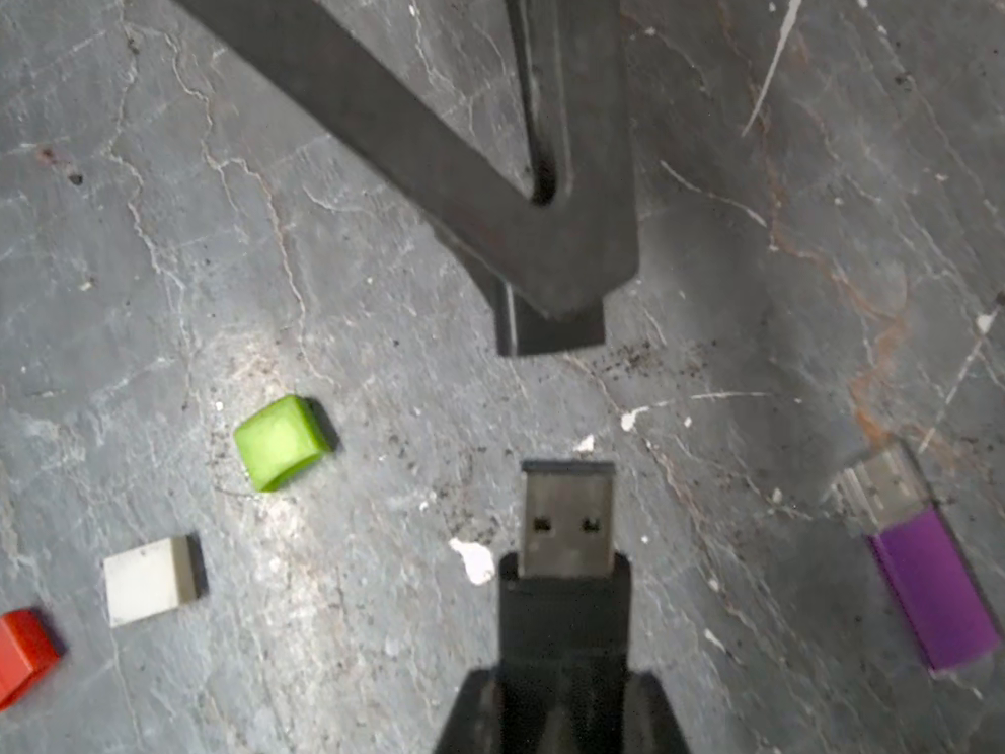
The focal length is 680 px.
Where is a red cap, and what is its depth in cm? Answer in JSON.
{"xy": [8, 658], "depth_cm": 16.8}
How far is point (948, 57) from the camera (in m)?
0.191
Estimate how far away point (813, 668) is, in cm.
16.4
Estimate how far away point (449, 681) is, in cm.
16.8
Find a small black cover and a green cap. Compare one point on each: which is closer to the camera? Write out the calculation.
Small black cover: pixel (547, 331), depth ~ 10.6 cm
Green cap: pixel (280, 440), depth ~ 17.4 cm
Depths: 10.6 < 17.4
Answer: small black cover
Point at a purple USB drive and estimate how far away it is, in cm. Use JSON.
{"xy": [936, 585], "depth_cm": 15.8}
